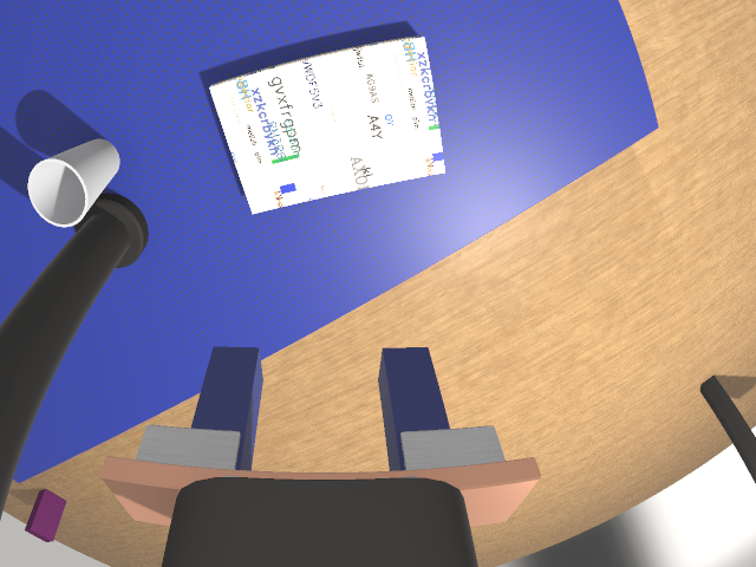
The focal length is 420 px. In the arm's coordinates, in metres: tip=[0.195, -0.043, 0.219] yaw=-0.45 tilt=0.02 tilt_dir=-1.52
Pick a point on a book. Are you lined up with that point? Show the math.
Book: at (332, 123)
Where the gripper would land: (317, 126)
Offset right in the image: about 0.014 m
Offset up in the image: about 0.003 m
Image right, in the arm's axes = (cos(yaw), sin(yaw)) = (cos(-0.45), sin(-0.45)) = (0.900, -0.435)
Image up, in the arm's axes = (-sin(yaw), cos(yaw)) = (0.435, 0.900)
Move = offset right * image right + offset up * image up = 0.014 * (0.900, -0.435) + 0.003 * (0.435, 0.900) = (0.014, -0.003) m
New position = tip + move = (0.195, -0.043) + (0.014, -0.003) = (0.209, -0.046) m
Distance to move = sqrt(0.014^2 + (-0.003)^2) = 0.014 m
Lined up (within 0.02 m)? 0.014 < 0.02, so yes
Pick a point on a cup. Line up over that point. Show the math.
Cup: at (65, 188)
Where the gripper would land: (317, 126)
Offset right in the image: about -0.258 m
Offset up in the image: about -0.038 m
Image right, in the arm's axes = (cos(yaw), sin(yaw)) = (cos(-0.45), sin(-0.45)) = (0.900, -0.435)
Image up, in the arm's axes = (-sin(yaw), cos(yaw)) = (0.435, 0.900)
Move = offset right * image right + offset up * image up = -0.258 * (0.900, -0.435) + (-0.038) * (0.435, 0.900) = (-0.249, 0.078) m
New position = tip + move = (0.195, -0.043) + (-0.249, 0.078) = (-0.054, 0.035) m
Distance to move = sqrt((-0.249)^2 + 0.078^2) = 0.261 m
Lined up before moving (within 0.02 m)? 0.261 >= 0.02, so no
